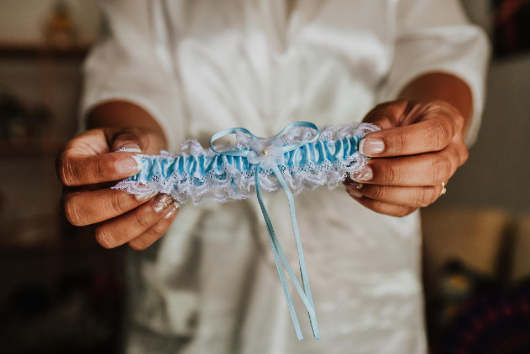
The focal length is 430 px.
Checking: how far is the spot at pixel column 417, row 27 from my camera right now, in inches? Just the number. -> 17.2
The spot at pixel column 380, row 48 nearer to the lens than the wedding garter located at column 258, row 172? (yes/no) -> no
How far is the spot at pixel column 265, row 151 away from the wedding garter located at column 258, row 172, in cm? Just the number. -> 1.7
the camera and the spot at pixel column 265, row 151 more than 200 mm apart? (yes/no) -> yes
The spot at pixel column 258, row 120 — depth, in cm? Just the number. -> 43.2
